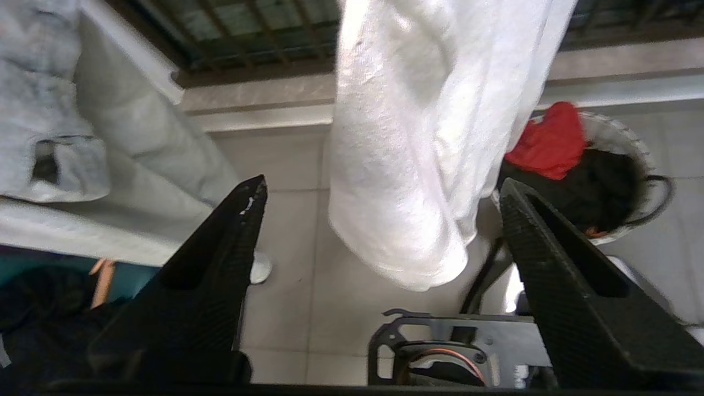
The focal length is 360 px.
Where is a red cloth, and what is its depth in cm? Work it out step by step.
Pixel: (549, 143)
Edge pixels: (533, 172), (577, 108)
Size in the image = sqrt((577 - 533)^2 + (172 - 108)^2) = 78 px
True size ≈ 18.4 cm
Depth = focal length * true size / size in the image = 360 * 18.4 / 78 = 84.9 cm
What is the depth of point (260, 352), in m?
1.249
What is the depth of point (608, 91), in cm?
110.5
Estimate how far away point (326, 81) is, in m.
1.180
